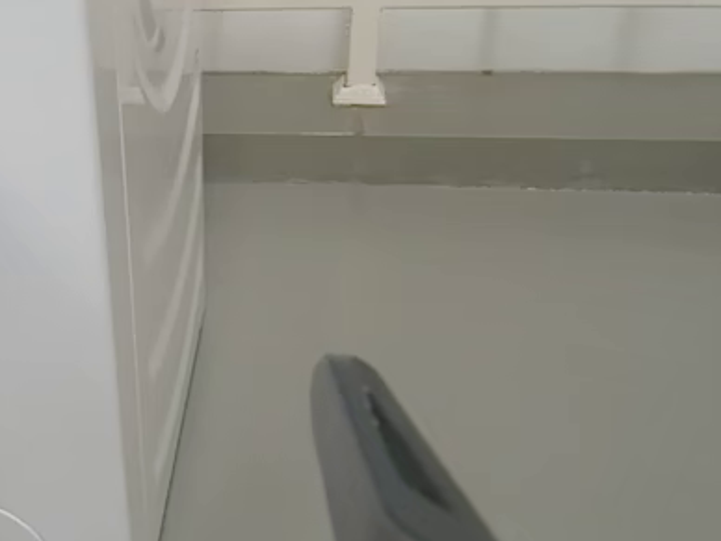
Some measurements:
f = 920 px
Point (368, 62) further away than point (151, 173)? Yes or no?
Yes
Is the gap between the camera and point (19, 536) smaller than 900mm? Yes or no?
Yes
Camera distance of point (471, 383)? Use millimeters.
Around 895mm
